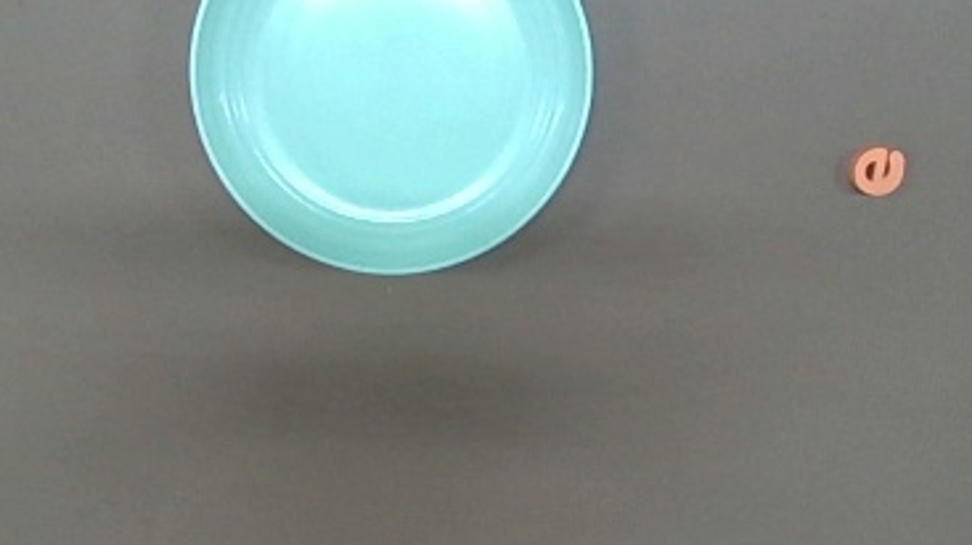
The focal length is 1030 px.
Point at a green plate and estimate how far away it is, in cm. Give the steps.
Location: (393, 38)
Edges: (192, 72), (591, 72)
Apparent span = 591 - 192 = 399 px
Real span ≈ 19.6 cm
Depth = focal length · real span / apparent span = 1030 · 19.6 / 399 = 50.6 cm
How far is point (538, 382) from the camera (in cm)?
55.8
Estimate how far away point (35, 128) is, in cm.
53.8
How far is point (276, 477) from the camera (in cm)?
57.3
